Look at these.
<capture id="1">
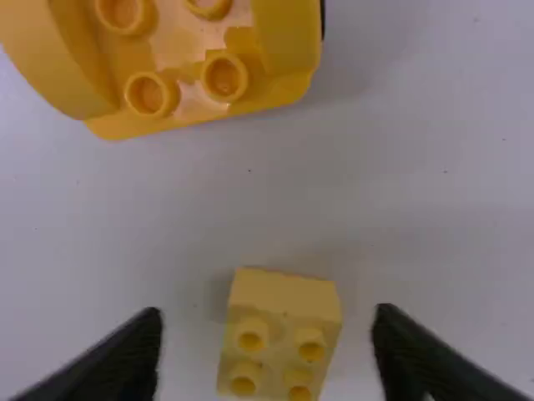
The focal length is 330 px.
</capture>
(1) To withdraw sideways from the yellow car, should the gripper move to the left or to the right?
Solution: right
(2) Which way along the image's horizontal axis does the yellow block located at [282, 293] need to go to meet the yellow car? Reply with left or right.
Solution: left
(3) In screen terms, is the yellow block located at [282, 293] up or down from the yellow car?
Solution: down
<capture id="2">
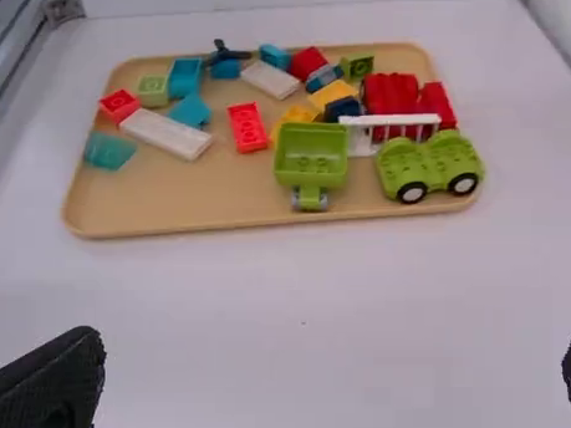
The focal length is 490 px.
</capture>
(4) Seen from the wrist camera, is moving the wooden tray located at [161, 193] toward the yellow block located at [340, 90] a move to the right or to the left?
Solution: right
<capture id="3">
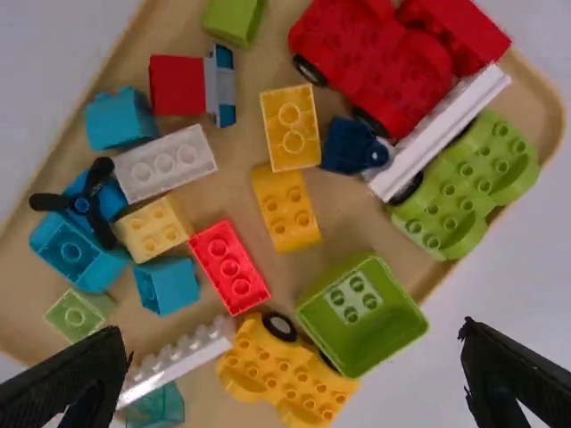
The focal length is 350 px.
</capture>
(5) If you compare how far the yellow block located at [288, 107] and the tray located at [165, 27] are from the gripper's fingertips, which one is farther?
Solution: tray
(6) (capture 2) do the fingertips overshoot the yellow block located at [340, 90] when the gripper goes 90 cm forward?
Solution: yes
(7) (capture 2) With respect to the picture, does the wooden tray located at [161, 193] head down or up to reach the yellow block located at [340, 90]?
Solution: up
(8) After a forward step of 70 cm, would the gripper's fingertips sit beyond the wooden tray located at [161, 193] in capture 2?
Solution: yes
